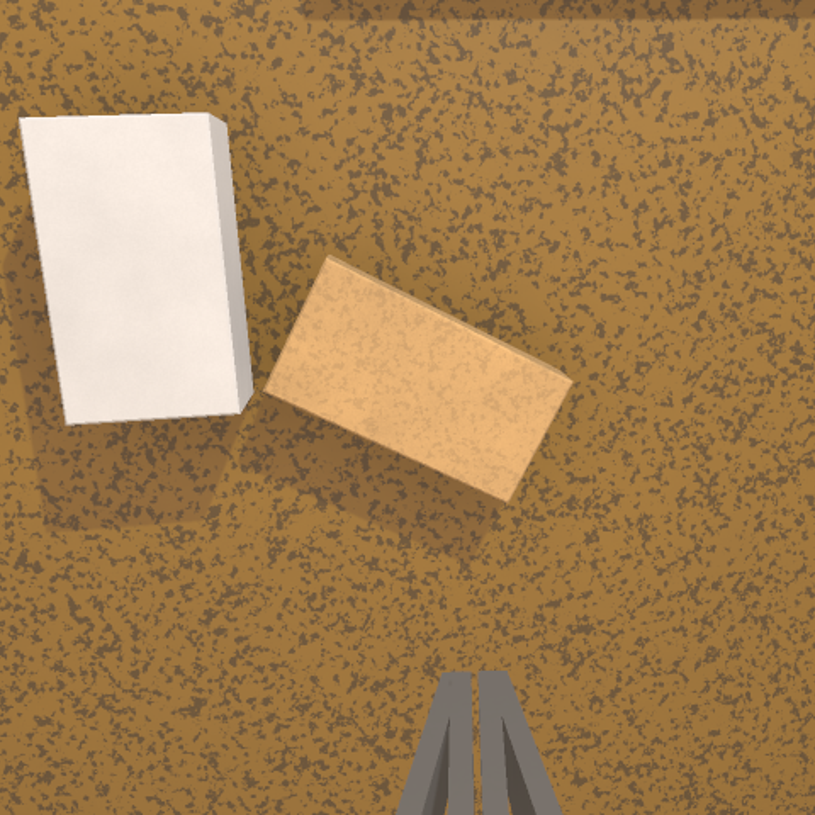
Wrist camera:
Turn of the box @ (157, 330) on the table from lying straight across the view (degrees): 87
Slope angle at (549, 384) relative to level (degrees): 1
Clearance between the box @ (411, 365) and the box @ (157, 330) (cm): 0.6
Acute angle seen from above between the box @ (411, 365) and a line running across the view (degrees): 26
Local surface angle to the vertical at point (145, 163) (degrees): 90
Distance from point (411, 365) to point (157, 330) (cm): 8.3
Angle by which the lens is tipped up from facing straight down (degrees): 13
